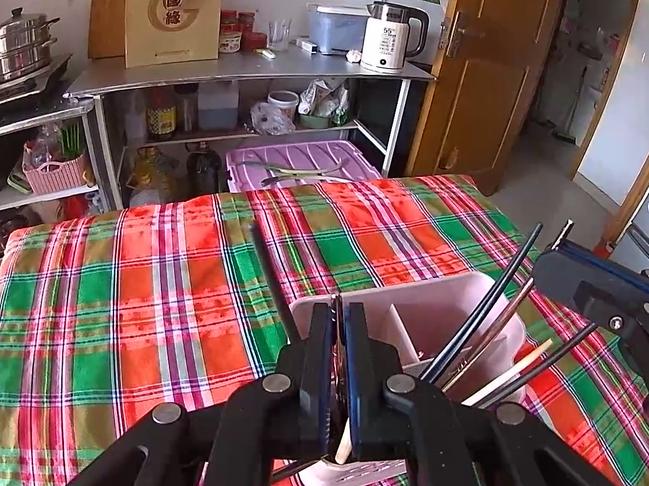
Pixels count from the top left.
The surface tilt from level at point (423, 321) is 78°.
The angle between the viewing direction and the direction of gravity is 47°.
